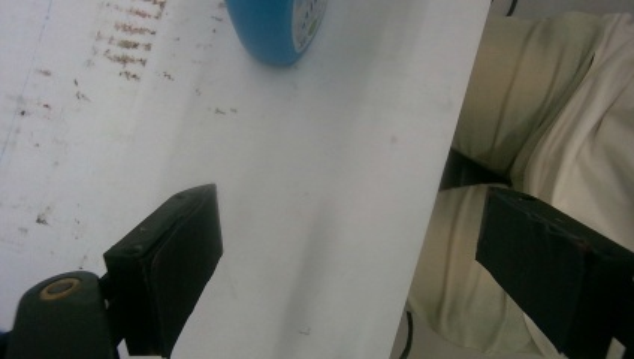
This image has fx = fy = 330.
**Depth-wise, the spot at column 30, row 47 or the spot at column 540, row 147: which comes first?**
spot at column 30, row 47

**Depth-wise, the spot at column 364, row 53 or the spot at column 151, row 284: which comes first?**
spot at column 151, row 284

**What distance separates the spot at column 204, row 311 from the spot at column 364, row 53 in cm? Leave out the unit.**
21.4

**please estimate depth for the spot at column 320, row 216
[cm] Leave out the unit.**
22.7

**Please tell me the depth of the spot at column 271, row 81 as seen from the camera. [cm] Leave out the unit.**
23.1

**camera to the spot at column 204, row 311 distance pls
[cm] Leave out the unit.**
22.4

